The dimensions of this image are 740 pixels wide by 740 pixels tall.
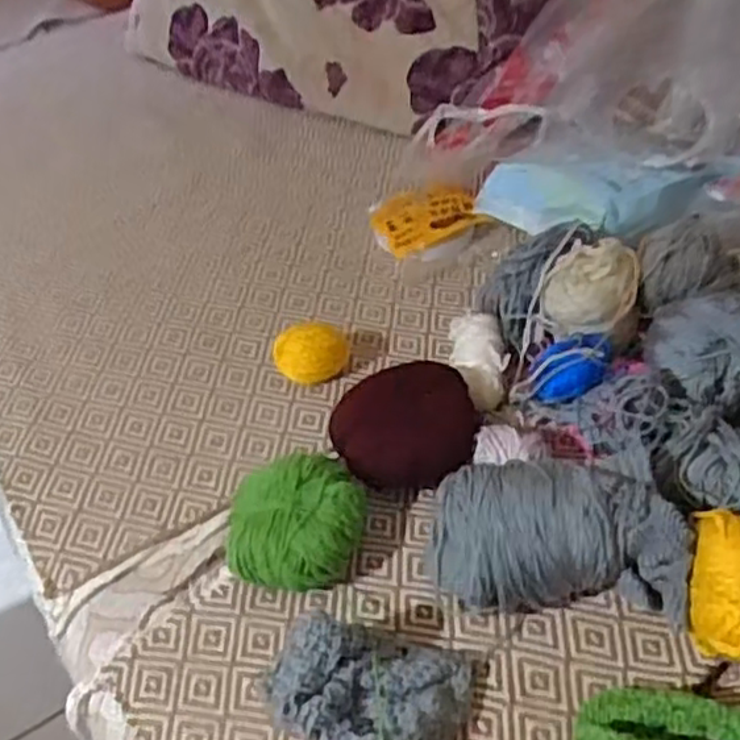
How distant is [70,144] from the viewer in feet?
3.384

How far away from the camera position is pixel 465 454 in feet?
1.916

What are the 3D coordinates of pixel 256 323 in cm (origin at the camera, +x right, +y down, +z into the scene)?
(-10.1, -4.1, 77.1)

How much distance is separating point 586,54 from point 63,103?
0.680 meters

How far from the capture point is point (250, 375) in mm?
721

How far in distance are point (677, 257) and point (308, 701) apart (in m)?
0.421

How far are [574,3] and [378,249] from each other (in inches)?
11.91

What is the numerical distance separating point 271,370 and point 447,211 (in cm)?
25.0

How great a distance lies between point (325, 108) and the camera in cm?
105.3

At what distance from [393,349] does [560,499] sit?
0.266m

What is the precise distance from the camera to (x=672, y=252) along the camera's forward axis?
649 mm

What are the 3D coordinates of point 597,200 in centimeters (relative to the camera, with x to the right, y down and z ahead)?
(20.6, -15.2, 77.5)

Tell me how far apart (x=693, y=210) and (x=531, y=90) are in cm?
19.1

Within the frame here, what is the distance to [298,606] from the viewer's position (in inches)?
21.71

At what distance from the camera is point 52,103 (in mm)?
1148

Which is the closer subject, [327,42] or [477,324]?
[477,324]

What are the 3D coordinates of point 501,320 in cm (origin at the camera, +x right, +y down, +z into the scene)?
(10.8, -4.0, 70.1)

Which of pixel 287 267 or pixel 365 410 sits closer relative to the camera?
pixel 365 410

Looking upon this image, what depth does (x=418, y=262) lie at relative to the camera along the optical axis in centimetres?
82.1

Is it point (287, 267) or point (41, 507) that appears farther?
point (287, 267)

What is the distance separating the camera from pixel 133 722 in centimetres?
51.2

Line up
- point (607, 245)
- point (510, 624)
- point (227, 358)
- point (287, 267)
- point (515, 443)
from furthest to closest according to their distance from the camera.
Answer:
point (287, 267), point (227, 358), point (607, 245), point (515, 443), point (510, 624)

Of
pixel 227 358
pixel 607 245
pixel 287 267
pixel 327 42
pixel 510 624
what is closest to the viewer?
pixel 510 624
